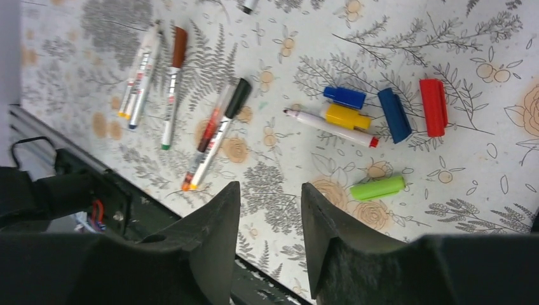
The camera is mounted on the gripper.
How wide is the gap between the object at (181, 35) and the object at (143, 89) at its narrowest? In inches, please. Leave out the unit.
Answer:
1.4
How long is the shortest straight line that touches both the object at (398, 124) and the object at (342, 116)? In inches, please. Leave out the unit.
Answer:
0.4
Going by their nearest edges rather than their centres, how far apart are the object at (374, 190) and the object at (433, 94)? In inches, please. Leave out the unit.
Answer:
1.4
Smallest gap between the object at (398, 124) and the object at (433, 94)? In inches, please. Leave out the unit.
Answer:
0.4
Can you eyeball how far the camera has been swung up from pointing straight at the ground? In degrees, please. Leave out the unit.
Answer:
31
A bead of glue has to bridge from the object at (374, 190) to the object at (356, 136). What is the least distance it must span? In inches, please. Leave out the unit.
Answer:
1.0
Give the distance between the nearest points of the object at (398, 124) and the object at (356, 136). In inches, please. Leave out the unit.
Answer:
0.5
